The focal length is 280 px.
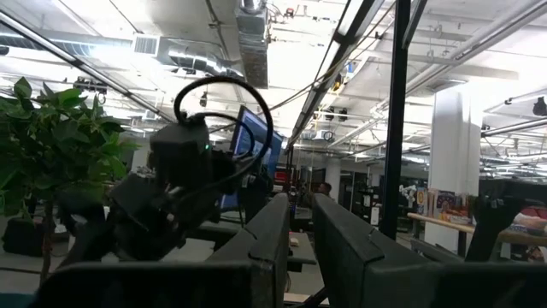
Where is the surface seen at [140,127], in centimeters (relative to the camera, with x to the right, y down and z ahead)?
(-241.1, -53.0, 491.4)

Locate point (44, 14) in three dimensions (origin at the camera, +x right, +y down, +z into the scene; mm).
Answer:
(-2862, -1760, 3389)

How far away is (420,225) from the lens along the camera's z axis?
140.41 inches

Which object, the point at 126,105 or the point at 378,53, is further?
the point at 126,105

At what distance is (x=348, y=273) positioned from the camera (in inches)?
2.70

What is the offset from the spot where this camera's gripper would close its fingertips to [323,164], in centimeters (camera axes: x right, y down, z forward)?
(84.7, 12.2, 489.8)

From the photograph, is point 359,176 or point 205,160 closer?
point 205,160

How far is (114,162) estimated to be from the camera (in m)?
0.460

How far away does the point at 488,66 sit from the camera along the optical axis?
11.306 feet

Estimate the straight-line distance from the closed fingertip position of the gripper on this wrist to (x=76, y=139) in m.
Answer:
0.396

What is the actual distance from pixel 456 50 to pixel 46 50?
5223 mm

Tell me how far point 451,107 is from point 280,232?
14.362ft

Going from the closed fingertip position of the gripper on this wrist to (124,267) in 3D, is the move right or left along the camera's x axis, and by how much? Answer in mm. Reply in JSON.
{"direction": "left", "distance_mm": 29}

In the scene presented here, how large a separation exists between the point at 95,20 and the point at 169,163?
13.988ft

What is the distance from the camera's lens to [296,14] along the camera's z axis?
302.5cm

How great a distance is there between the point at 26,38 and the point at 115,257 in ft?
15.820

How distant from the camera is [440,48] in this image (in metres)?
3.129

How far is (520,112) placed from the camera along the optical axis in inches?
163.27

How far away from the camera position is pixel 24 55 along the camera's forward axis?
3883 millimetres

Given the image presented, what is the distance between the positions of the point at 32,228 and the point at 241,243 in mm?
4422

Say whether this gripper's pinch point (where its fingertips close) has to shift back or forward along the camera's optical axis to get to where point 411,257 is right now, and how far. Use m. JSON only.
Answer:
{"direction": "back", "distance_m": 0.050}

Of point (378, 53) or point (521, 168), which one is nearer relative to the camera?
point (378, 53)

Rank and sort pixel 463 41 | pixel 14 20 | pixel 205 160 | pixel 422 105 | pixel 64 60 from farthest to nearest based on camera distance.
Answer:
pixel 422 105, pixel 64 60, pixel 14 20, pixel 463 41, pixel 205 160

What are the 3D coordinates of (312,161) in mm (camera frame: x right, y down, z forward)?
(651, 79, 4961)

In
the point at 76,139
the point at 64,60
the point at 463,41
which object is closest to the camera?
the point at 76,139

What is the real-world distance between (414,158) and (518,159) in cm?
189.2

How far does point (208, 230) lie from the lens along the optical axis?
117.5 cm
